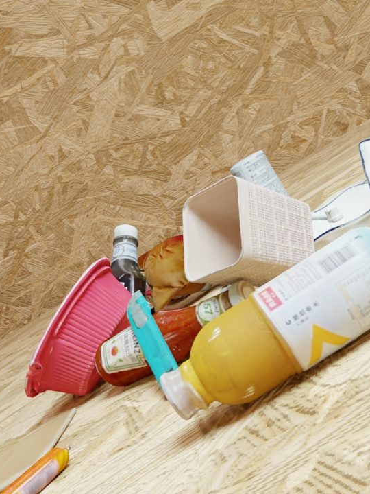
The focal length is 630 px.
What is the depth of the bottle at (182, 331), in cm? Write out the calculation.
Opposite edges: (95, 362), (254, 290)
True span ≈ 18.4 cm
Span in the image = sqrt((254 - 95)^2 + (362 - 290)^2) = 175 px
Distance = focal length * true span / span in the image = 630 * 18.4 / 175 = 66.2 cm
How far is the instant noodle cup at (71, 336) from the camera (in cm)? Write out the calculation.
Opposite edges: (104, 258), (33, 397)
True span ≈ 19.4 cm
Span in the image = sqrt((104 - 33)^2 + (397 - 258)^2) = 156 px
Distance = focal length * true span / span in the image = 630 * 19.4 / 156 = 78.3 cm
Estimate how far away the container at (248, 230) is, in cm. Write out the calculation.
Opposite edges: (182, 230), (312, 230)
True span ≈ 13.3 cm
Span in the image = 312 - 182 = 130 px
Distance = focal length * true span / span in the image = 630 * 13.3 / 130 = 64.5 cm
